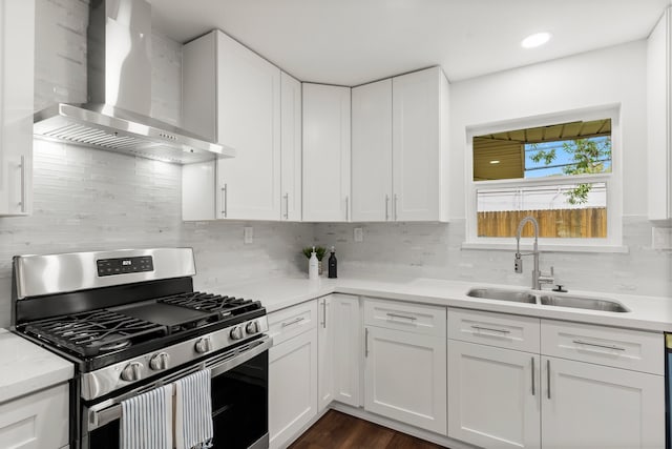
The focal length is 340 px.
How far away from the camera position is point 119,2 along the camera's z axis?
158 centimetres

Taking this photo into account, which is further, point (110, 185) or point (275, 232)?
point (275, 232)

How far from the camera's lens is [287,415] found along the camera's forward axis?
6.36ft

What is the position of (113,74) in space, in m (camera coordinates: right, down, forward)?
(-1.02, -0.69, 1.57)

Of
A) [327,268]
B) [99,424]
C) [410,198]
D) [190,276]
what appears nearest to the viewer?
[99,424]

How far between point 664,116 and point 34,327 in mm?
3020

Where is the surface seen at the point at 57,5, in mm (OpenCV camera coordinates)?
(-1238, -970, 1522)

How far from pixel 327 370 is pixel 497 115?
2134 mm

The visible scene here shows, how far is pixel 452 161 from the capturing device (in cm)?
261

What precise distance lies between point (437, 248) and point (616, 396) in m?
1.32

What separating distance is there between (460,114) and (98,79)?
226 centimetres

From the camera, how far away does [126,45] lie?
1616mm

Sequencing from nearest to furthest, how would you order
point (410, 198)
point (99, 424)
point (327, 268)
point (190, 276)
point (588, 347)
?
point (99, 424) → point (588, 347) → point (190, 276) → point (410, 198) → point (327, 268)

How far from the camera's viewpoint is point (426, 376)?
81.0 inches

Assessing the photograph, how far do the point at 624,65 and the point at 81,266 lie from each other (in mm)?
3141

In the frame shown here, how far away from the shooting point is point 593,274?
2.15 meters

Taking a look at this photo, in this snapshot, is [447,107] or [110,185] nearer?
[110,185]

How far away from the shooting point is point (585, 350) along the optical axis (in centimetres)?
165

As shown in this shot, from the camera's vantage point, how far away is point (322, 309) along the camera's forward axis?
224cm

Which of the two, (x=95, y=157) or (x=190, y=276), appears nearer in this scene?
(x=95, y=157)

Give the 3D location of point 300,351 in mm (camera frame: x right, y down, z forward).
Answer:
(-211, 761, 2055)

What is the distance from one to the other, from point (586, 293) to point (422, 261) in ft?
3.45

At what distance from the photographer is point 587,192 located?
7.39 ft
